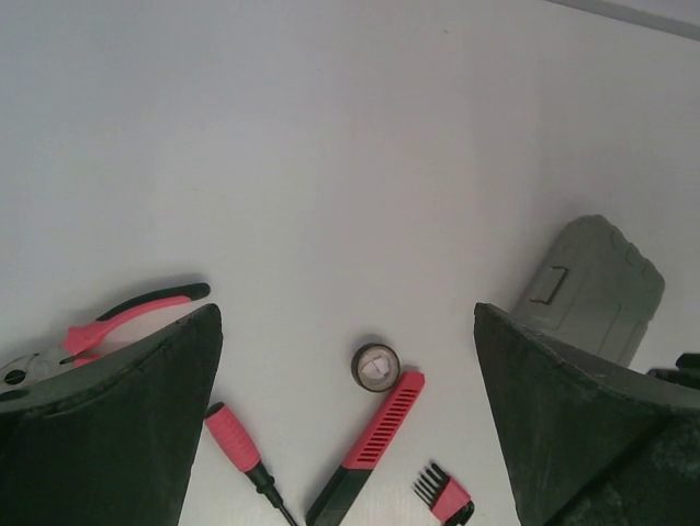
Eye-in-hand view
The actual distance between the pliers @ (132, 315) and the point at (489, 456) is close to 34.5 cm.
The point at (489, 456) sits 40.8 cm from the camera.
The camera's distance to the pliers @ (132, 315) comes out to 32.2 cm.
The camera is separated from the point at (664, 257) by 50.5 cm.
